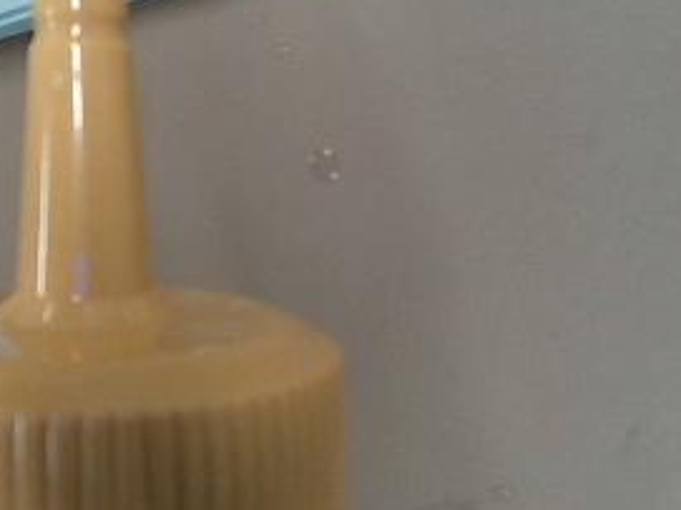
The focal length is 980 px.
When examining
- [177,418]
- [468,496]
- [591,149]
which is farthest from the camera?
[468,496]

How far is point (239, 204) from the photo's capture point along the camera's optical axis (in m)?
0.397

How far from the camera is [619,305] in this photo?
38.7cm

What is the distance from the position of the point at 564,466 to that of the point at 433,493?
0.178 feet

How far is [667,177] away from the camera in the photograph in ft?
1.219

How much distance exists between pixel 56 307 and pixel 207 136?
0.746ft

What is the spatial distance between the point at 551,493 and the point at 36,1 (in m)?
0.281

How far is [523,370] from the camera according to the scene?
0.400m

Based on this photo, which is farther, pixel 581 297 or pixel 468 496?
pixel 468 496

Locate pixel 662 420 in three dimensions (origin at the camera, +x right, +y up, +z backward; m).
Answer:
(0.122, -0.064, -0.398)

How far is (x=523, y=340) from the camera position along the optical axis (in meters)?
0.397

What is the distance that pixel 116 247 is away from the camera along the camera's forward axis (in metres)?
0.249

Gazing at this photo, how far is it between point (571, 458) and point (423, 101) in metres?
0.155

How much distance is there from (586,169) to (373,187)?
78 millimetres

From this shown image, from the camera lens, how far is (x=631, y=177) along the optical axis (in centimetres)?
37.3

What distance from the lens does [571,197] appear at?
0.378 metres

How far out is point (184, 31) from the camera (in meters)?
0.380

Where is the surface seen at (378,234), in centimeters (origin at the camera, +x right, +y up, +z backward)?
(1.4, 0.8, -39.3)

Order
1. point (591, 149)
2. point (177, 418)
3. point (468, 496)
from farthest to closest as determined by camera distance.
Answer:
point (468, 496) > point (591, 149) > point (177, 418)

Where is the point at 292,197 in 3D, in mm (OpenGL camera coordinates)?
(-20, 23, -393)

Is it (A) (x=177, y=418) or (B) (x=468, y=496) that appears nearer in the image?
(A) (x=177, y=418)

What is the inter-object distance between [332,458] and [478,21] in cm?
17.1
